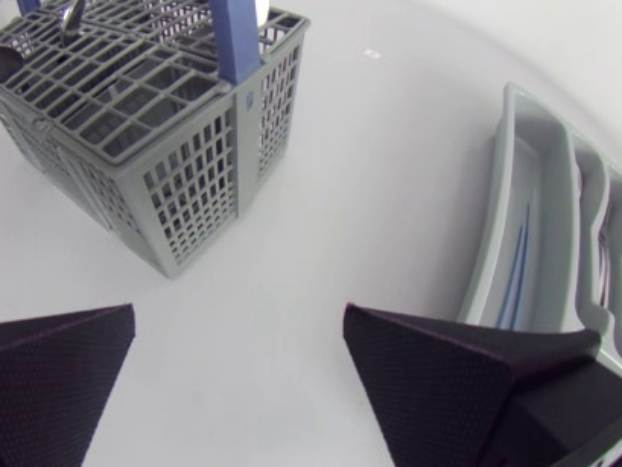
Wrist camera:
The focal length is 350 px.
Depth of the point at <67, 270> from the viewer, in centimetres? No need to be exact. about 20 centimetres
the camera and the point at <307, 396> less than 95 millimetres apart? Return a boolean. false
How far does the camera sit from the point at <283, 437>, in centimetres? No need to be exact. about 18 centimetres
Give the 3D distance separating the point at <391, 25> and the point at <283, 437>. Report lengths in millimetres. about 516 millimetres
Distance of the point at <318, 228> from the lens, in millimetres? about 248 millimetres
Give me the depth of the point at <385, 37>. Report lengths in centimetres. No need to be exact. about 41 centimetres
